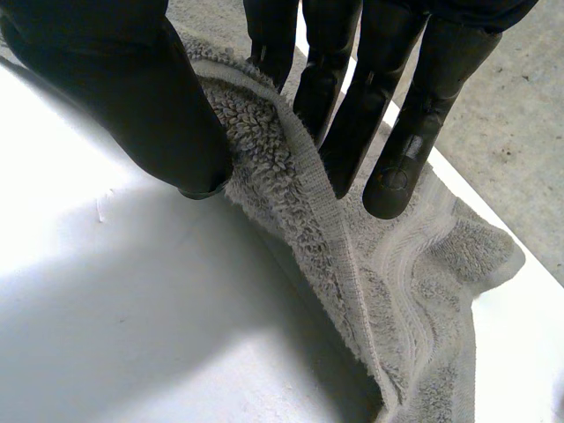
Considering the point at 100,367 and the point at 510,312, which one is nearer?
the point at 100,367

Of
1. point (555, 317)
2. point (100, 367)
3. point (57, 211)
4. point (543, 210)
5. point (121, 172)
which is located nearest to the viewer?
point (100, 367)

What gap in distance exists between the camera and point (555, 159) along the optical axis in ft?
1.752

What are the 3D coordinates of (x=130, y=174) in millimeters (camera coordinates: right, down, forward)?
(-72, -17, 169)

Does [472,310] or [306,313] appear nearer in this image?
[306,313]

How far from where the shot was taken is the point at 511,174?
572mm

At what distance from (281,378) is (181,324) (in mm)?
50

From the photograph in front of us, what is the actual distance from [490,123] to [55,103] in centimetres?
62.8

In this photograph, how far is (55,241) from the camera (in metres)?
0.130

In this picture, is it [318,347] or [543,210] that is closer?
[318,347]

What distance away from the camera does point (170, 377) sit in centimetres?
12.4

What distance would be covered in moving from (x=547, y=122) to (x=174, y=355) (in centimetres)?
63.7

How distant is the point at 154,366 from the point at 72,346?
1.09 inches

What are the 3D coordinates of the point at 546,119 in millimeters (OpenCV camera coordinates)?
(415, -139, 533)

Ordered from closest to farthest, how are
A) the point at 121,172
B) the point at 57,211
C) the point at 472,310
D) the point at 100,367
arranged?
the point at 100,367 → the point at 57,211 → the point at 121,172 → the point at 472,310

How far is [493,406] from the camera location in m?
0.228

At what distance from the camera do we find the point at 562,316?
440mm

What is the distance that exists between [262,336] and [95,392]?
2.74 inches

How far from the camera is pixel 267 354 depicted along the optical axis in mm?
153

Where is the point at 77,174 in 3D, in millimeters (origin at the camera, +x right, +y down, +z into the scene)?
(-89, -15, 152)

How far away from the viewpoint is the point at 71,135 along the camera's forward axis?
0.162m

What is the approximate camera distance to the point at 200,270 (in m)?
0.159

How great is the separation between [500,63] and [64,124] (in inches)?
25.07
